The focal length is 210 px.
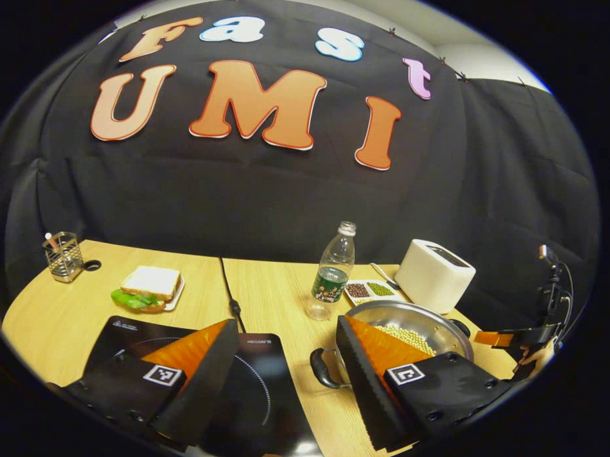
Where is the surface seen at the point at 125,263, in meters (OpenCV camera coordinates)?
(-0.463, 0.106, 0.395)

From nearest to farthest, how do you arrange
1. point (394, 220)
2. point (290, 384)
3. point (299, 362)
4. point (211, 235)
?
point (290, 384)
point (299, 362)
point (211, 235)
point (394, 220)

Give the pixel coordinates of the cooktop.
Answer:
(256, 397)

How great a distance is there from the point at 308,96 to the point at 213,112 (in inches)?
11.34

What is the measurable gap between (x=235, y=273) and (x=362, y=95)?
2.505 ft

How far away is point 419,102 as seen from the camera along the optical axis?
63.4 centimetres

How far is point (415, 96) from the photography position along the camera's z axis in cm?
62.1

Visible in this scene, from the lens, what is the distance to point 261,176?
0.599 m

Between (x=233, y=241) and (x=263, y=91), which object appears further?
(x=233, y=241)

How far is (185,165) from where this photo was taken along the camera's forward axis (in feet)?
1.640

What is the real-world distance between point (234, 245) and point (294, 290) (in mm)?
300

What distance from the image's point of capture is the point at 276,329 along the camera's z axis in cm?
33.7

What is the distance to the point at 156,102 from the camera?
14.55 inches

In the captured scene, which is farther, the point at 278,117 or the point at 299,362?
the point at 278,117

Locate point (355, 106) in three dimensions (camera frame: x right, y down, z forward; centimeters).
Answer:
(18.6, -46.9, 58.8)

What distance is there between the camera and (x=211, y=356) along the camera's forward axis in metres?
0.085

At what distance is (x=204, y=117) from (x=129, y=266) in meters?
0.501

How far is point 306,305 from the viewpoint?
1.405ft
